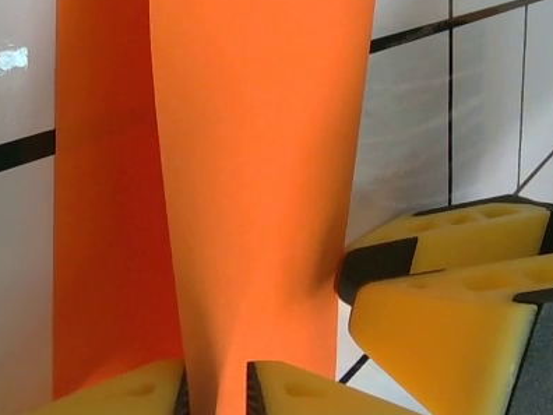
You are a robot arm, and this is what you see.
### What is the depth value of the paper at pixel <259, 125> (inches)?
4.8 inches.

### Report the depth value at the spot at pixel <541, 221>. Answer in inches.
6.7 inches.

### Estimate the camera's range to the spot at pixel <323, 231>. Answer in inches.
6.1 inches.

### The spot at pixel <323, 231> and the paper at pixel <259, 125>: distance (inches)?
1.7 inches.

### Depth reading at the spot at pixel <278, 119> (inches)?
5.1 inches.

